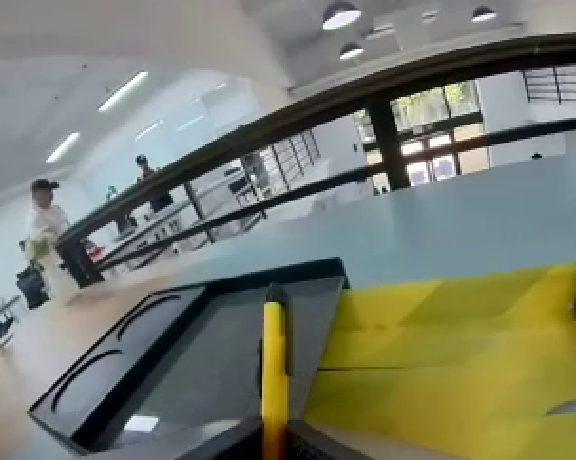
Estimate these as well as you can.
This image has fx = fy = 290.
In terms of distance from the camera, by what margin does point column 259, row 337 exceed the yellow utility knife near column 270, row 400 in cm? No need to be exact.
10 centimeters.
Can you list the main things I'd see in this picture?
There is a black tray, a slim yellow and black tool, a large yellow object, a dark railing, ceiling lights and people in the background.
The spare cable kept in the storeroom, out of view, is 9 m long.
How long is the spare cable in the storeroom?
9 m
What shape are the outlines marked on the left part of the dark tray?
They are round, looking like circles seen at an angle.
Is point column 339, row 38 at less than 900 centimeters from the camera? Return a boolean.
True
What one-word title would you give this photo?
Workspace
